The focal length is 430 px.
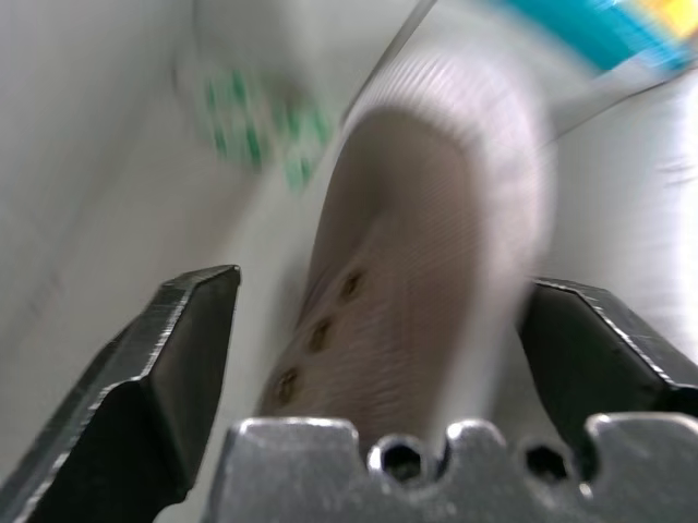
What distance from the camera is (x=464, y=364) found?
0.075 m

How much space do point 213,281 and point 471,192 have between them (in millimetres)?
52

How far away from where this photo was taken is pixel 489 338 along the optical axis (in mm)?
78

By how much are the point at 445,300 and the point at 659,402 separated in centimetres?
3.4

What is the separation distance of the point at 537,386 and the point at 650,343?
24 mm

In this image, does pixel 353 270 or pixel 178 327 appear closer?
pixel 178 327

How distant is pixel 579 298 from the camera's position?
0.076 metres

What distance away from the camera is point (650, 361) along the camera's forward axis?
2.52 inches

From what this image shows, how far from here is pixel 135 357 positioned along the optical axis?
0.062m

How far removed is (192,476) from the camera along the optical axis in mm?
69

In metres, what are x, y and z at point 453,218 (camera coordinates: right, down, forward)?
(0.020, -0.007, 0.077)

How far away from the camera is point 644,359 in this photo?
0.212ft

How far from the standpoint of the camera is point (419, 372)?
7.4 cm

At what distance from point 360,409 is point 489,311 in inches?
1.15

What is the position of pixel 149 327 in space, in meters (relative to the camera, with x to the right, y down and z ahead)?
(-0.031, 0.011, 0.067)

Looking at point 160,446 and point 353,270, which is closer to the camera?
point 160,446

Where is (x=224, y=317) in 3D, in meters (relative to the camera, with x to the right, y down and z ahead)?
(-0.025, 0.012, 0.090)

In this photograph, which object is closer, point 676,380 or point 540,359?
point 676,380

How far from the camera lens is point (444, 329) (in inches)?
2.96

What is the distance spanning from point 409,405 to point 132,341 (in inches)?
1.79

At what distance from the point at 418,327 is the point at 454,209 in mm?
22
